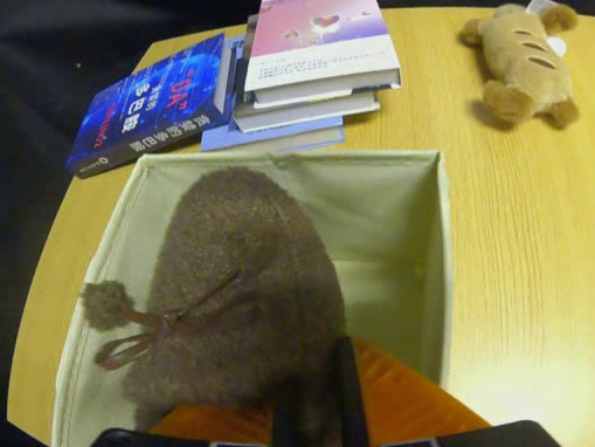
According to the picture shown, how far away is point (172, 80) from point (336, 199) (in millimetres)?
345

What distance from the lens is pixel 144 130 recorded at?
1.365 ft

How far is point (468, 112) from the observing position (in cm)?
40.3

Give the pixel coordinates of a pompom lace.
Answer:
[105,305]

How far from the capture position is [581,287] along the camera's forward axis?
277mm

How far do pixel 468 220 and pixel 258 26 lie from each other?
0.369m

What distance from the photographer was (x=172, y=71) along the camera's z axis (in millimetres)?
466

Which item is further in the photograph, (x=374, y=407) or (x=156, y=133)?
(x=156, y=133)

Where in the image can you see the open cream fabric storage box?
(420, 224)

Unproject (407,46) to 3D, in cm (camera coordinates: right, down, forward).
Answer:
(15.9, -29.4, 48.7)

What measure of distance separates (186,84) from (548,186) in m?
0.442

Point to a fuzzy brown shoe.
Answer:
[242,283]

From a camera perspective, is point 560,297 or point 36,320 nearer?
point 560,297

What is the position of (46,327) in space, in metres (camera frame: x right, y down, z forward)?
(-0.317, 0.156, 0.393)

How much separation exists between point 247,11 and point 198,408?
2.396 ft

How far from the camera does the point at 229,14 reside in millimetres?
624

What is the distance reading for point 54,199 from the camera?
749mm

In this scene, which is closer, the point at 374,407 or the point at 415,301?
the point at 374,407

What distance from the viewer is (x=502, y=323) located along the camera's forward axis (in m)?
0.289

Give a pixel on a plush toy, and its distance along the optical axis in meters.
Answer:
(524, 62), 0.336 meters

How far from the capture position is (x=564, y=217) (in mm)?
314

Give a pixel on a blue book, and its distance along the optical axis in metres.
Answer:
(156, 101), 0.441 metres
